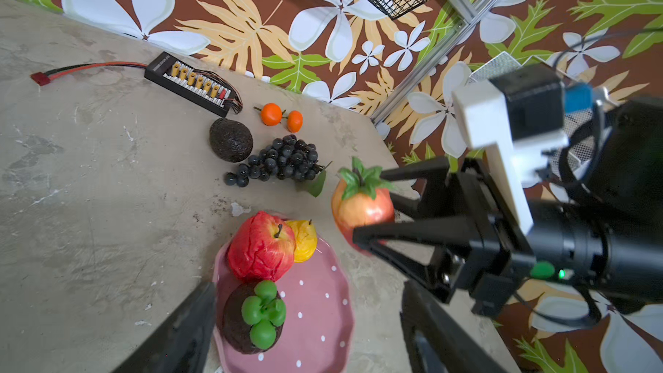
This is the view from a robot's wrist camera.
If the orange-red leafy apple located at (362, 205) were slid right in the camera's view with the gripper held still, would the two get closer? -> No
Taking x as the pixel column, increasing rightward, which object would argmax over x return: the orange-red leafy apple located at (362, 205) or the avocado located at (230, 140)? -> The orange-red leafy apple
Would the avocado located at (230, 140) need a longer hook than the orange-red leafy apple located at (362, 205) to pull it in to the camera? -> Yes
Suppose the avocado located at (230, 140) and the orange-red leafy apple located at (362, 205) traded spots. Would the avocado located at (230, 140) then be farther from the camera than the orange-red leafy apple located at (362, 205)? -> No
